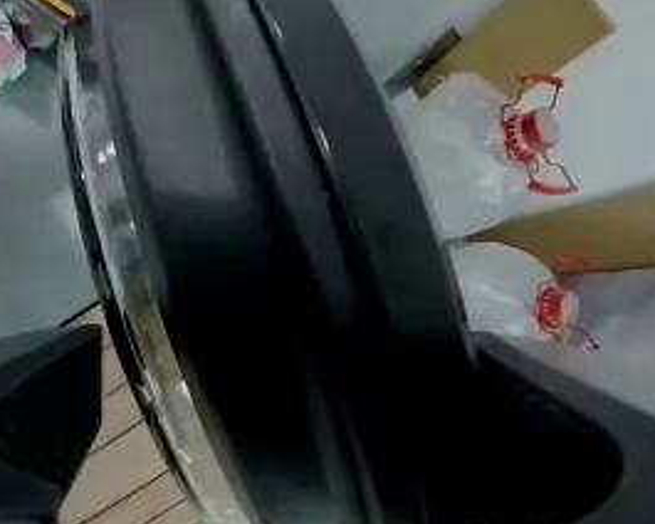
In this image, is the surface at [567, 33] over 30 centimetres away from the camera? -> yes
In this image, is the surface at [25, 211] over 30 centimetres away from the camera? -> yes
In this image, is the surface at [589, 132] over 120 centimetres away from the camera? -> no
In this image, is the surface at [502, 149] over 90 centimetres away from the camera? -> no
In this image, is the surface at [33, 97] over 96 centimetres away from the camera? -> no
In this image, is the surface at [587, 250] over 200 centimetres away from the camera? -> no
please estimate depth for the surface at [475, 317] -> 72.1 centimetres
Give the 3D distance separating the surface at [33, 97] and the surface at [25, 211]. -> 25.2 centimetres
